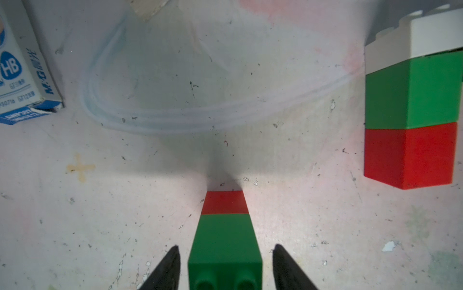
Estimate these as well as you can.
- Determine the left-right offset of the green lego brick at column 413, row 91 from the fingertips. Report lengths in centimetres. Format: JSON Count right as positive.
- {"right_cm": 11.5}
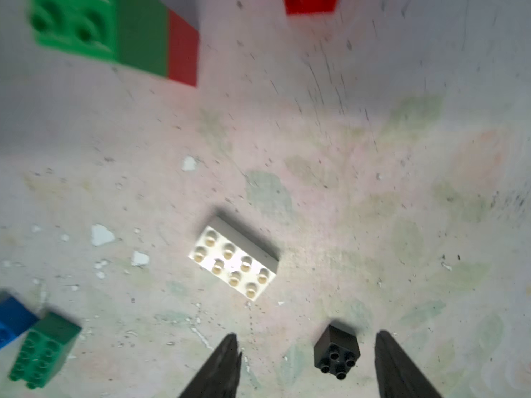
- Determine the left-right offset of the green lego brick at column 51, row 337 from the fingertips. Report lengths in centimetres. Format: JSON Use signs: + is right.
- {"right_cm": -22.8}
